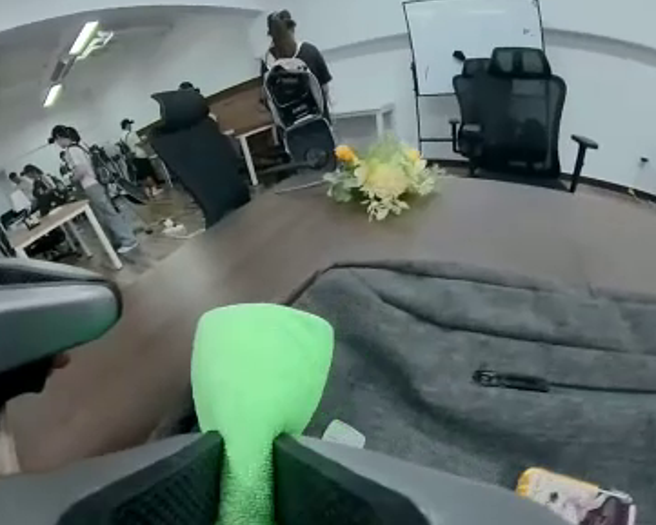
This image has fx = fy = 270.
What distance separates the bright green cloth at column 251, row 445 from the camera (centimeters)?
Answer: The bright green cloth at column 251, row 445 sits about 8.4 centimeters away.
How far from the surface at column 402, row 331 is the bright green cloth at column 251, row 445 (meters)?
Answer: Approximately 0.123 meters.
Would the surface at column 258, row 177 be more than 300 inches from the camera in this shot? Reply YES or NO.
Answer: NO
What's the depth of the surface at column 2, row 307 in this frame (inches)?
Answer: I'd estimate 2.2 inches.
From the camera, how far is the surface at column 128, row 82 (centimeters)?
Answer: 396.8 centimeters from the camera.
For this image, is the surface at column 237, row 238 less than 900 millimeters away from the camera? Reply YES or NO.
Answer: YES
